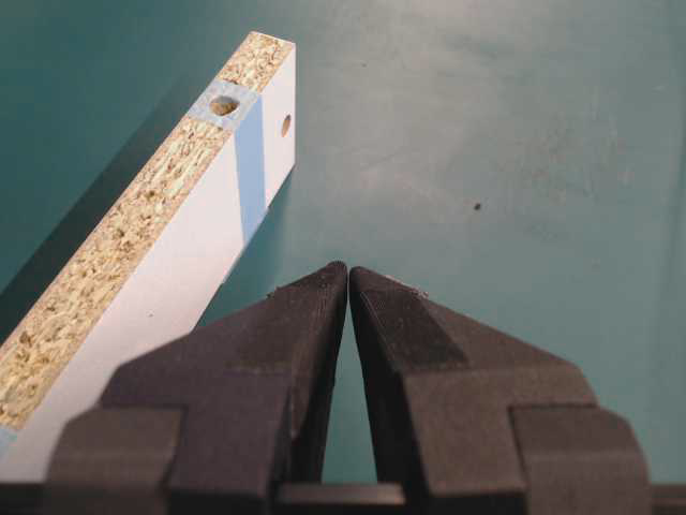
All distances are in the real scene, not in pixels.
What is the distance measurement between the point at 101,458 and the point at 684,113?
0.840 feet

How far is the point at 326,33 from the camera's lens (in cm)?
27.5

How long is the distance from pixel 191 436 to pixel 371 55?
0.224 meters

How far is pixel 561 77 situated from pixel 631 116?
0.031 meters

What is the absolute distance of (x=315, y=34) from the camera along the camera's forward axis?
0.275 m

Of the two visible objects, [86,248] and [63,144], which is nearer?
[86,248]

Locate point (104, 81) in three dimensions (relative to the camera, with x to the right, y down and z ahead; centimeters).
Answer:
(-8.4, -6.4, 25.4)

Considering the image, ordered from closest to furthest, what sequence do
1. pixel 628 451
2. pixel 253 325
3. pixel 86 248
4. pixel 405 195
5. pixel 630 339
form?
pixel 628 451 → pixel 253 325 → pixel 86 248 → pixel 630 339 → pixel 405 195

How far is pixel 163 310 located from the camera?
0.597ft

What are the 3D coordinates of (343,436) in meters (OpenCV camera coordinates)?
(0.004, 0.050, 0.188)

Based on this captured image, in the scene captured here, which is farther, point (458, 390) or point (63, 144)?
point (63, 144)

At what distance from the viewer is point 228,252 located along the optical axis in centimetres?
20.9

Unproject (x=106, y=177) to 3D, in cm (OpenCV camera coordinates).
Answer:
(-7.6, -2.6, 23.2)

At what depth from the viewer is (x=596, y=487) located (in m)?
0.063

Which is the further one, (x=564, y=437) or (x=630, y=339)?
(x=630, y=339)

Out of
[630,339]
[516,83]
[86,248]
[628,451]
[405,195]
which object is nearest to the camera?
[628,451]

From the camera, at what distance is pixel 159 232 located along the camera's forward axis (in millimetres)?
166

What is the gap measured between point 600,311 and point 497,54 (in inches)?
4.83

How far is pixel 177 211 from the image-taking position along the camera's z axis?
17.0 cm

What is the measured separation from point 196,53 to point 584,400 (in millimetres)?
227

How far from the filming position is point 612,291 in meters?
0.202

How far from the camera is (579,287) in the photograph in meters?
0.202

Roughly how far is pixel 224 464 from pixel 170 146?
0.129 m
